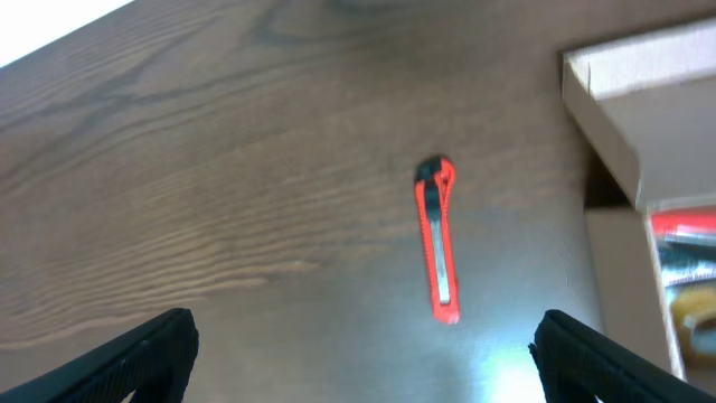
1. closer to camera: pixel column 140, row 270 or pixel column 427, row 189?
Pixel column 427, row 189.
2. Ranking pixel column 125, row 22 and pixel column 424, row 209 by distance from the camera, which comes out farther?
Pixel column 125, row 22.
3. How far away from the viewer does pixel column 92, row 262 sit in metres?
~0.434 meters.
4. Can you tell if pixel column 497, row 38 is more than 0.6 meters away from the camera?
No.
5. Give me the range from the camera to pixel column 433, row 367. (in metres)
~0.342 meters.
